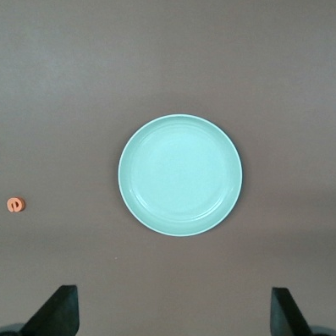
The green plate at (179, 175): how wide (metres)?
0.200 m.
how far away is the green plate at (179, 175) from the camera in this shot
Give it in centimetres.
54.7 cm.
